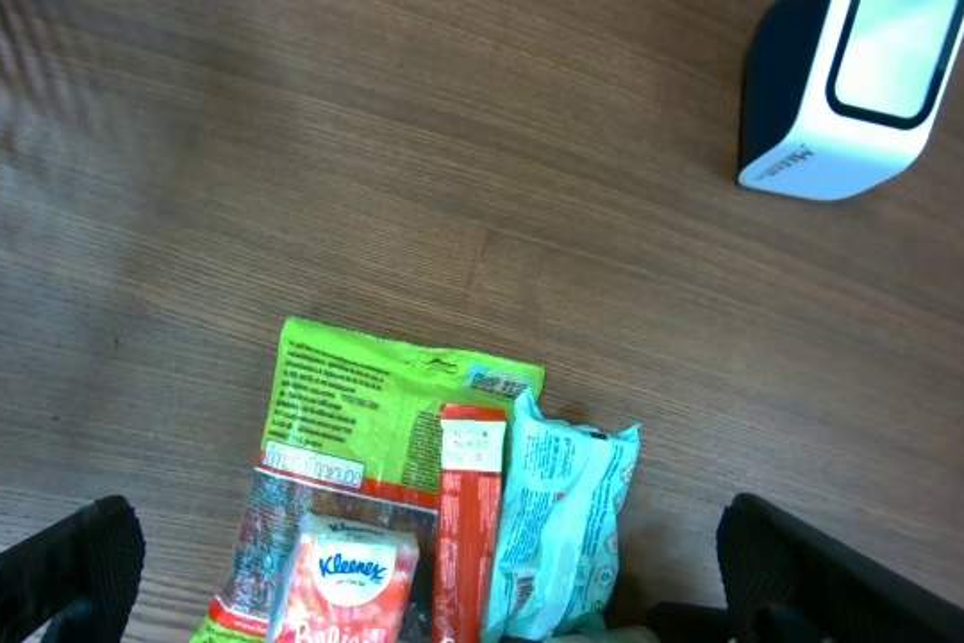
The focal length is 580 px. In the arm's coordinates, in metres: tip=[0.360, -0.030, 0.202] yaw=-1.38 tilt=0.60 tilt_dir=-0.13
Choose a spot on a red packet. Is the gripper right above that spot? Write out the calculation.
Red packet: pixel (473, 425)
Going straight down, the gripper lands at: (345, 434)
Error right in the image ≈ 0.063 m
Error up in the image ≈ 0.004 m
Image right, in the arm's axes = (cos(yaw), sin(yaw)) = (cos(-1.38), sin(-1.38)) = (0.190, -0.982)
Image up, in the arm's axes = (-sin(yaw), cos(yaw)) = (0.982, 0.190)
Move = error right × image right + error up × image up = 0.063 × (0.190, -0.982) + 0.004 × (0.982, 0.190) = (0.016, -0.061) m
Target = tip + move = (0.360, -0.030) + (0.016, -0.061) = (0.376, -0.091) m
Distance to move = √(0.016² + (-0.061)²) = 0.063 m
Lined up (within 0.02 m)? 0.063 ≥ 0.02, so no
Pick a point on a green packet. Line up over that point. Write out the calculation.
Green packet: pixel (363, 384)
Going straight down, the gripper lands at: (345, 434)
Error right in the image ≈ 0.008 m
Error up in the image ≈ 0.024 m
Image right, in the arm's axes = (cos(yaw), sin(yaw)) = (cos(-1.38), sin(-1.38)) = (0.190, -0.982)
Image up, in the arm's axes = (-sin(yaw), cos(yaw)) = (0.982, 0.190)
Move = error right × image right + error up × image up = 0.008 × (0.190, -0.982) + 0.024 × (0.982, 0.190) = (0.025, -0.003) m
Target = tip + move = (0.360, -0.030) + (0.025, -0.003) = (0.385, -0.033) m
Distance to move = √(0.025² + (-0.003)²) = 0.025 m
Lined up already (within 0.02 m)? 0.025 ≥ 0.02, so no
